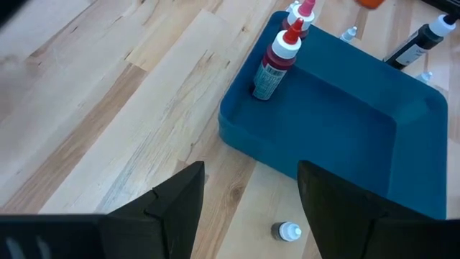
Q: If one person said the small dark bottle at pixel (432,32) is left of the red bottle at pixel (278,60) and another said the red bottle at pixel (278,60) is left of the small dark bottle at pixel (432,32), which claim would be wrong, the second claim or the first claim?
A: The first claim
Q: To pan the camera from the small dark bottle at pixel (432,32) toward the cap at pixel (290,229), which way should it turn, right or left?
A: Left
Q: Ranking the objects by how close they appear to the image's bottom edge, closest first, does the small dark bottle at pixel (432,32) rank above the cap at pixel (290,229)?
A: No
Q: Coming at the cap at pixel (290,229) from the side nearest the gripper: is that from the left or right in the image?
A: Left
